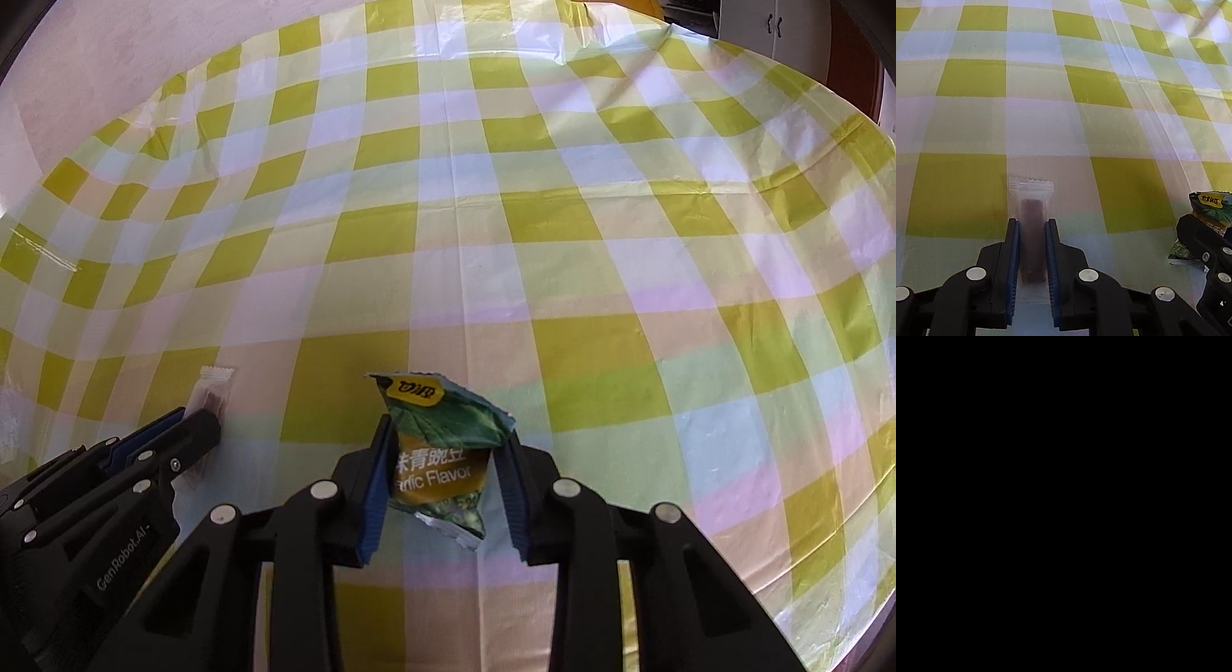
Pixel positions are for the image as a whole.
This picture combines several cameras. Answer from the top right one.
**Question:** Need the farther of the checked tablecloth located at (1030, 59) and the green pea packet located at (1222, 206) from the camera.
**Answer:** checked tablecloth

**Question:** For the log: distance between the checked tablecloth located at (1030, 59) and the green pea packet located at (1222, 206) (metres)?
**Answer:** 0.204

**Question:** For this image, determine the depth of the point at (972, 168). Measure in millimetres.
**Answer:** 143

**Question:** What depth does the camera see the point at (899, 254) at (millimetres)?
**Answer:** 102

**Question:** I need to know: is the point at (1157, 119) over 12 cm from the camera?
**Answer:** Yes

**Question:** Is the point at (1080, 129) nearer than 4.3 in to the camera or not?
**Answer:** No

